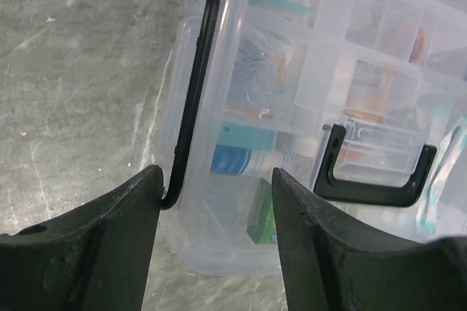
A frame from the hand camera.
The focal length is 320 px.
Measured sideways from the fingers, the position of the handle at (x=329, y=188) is 0.05 metres right.
